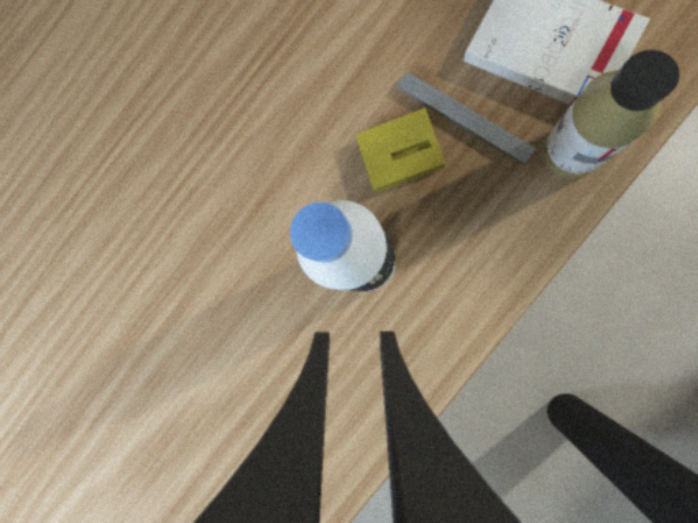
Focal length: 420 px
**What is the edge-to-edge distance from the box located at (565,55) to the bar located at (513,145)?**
about 0.036 m

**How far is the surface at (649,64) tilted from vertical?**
about 90 deg

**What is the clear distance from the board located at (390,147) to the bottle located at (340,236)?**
about 0.034 m

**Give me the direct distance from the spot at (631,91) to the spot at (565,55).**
about 0.137 m

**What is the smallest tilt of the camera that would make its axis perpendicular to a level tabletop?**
about 11 deg

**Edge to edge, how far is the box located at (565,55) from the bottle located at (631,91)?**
about 0.011 m

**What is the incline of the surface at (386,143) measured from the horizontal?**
about 0 deg

